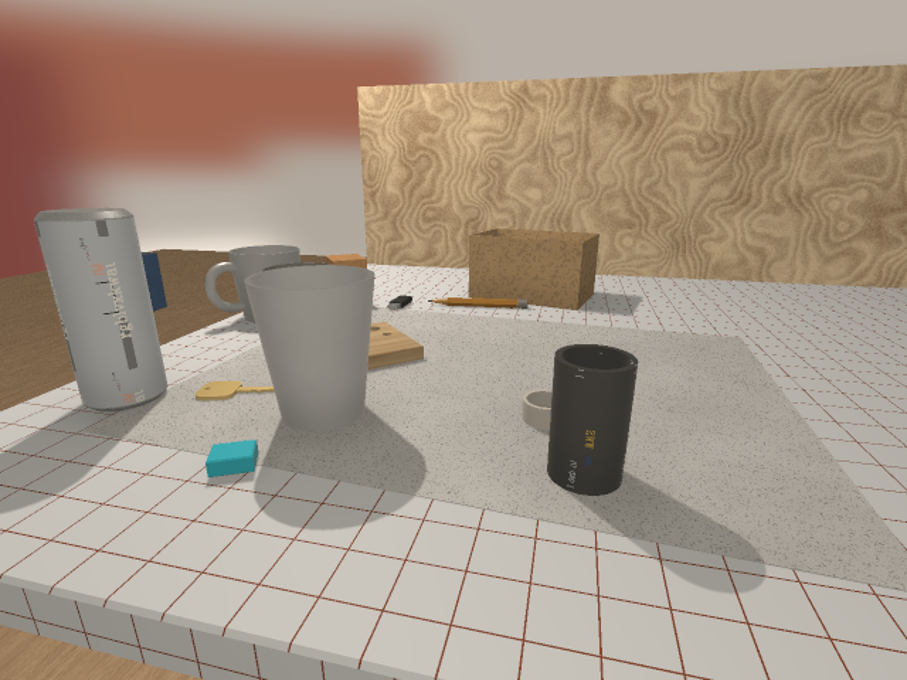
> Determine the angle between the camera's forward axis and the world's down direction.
about 71°
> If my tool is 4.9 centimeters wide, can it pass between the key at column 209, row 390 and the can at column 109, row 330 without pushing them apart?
no
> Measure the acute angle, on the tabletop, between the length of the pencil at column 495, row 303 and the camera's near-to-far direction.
about 83°
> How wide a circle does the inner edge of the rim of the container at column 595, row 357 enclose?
about 3.4 centimeters
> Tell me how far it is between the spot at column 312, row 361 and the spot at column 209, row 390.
about 12.6 centimeters
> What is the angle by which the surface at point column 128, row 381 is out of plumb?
about 0°
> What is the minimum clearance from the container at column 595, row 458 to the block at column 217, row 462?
about 16.2 centimeters
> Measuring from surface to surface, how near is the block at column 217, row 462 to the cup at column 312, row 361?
about 3.1 centimeters
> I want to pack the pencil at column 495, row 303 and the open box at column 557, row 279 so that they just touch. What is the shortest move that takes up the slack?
about 1.3 centimeters
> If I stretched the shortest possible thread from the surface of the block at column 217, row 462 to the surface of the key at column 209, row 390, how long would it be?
about 8.5 centimeters
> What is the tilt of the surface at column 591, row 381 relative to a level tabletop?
about 90°
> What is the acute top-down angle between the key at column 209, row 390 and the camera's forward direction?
about 88°
